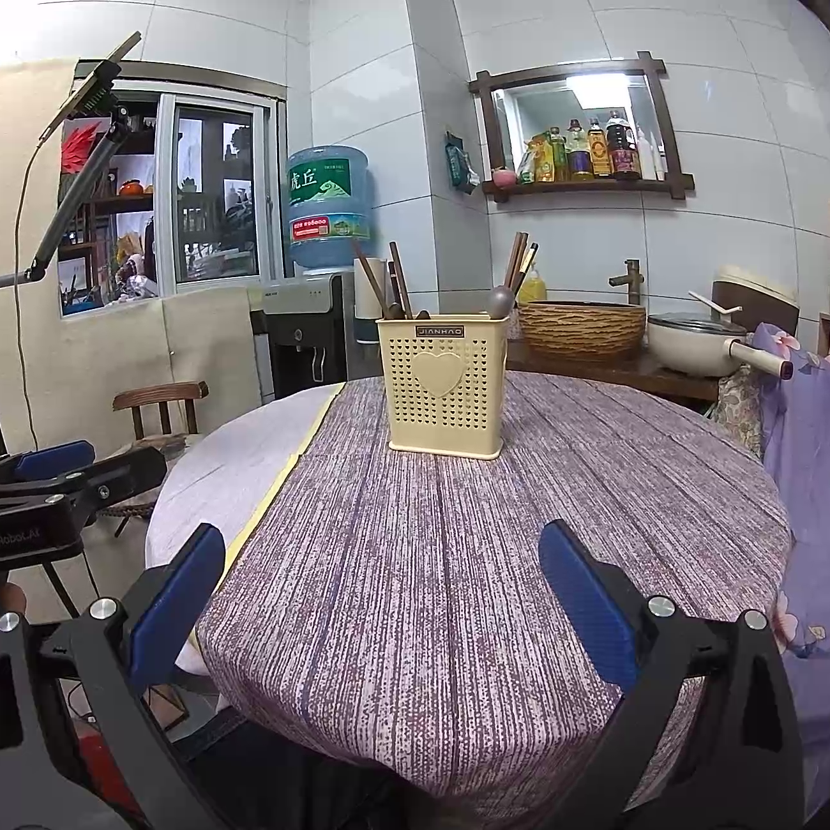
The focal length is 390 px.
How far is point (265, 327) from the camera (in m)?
1.240
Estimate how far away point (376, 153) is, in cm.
108.6
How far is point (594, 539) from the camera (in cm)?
26.6
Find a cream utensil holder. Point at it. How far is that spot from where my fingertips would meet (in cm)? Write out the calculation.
Where the fingertips would meet: at (383, 520), depth ≈ 12.9 cm
Cream utensil holder: at (444, 364), depth ≈ 41.2 cm
Ahead = object depth − fingertip depth = 41.2 − 12.9 = 28.3 cm
Right of the fingertips ≈ 6.7 cm
Down from the fingertips ≈ -8.7 cm
Distance = √(ahead² + right² + down²) = √(28.3² + 6.7² + (-8.7)²) = 30.4 cm
